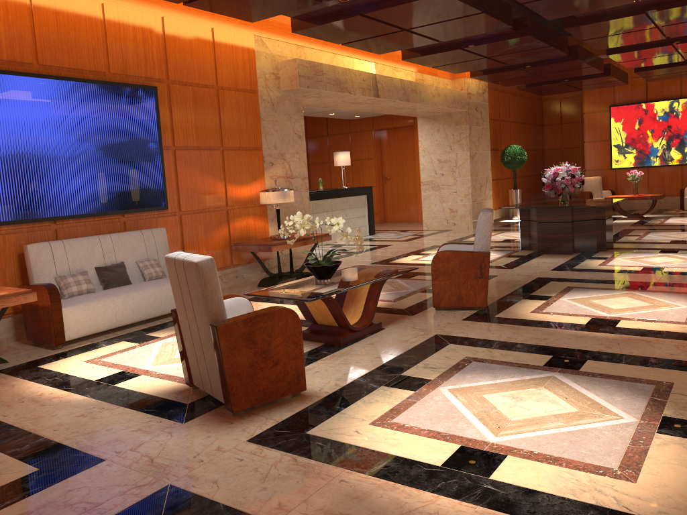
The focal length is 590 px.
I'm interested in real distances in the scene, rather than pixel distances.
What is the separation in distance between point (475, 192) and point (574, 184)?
4858 mm

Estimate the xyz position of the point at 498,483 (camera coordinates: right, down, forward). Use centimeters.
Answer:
(67, 109, 258)

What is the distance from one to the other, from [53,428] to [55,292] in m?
2.08

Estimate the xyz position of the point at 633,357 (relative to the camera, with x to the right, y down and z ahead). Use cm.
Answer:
(201, 86, 411)

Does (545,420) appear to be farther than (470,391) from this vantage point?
No

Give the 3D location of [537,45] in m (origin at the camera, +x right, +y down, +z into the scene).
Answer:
(3.12, -3.02, 9.56)

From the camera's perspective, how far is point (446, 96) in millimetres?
12815

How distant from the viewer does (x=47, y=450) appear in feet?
10.6

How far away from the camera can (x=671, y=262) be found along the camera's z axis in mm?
7738

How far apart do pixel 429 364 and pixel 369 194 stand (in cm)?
969

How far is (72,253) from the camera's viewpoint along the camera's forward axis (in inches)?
232

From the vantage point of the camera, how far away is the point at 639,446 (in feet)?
9.29

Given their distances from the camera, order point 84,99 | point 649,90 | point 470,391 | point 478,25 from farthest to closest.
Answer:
point 649,90
point 478,25
point 84,99
point 470,391

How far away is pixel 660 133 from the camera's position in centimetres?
1563

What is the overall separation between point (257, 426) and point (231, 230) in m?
4.94

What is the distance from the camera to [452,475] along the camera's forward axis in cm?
268

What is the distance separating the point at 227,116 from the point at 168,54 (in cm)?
114

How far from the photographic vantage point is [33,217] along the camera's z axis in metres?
5.82

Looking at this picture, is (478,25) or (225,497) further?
(478,25)

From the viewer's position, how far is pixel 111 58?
657 cm

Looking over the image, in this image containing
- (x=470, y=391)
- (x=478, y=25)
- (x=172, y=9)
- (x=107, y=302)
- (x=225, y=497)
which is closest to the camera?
(x=225, y=497)

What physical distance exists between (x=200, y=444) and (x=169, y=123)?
491cm
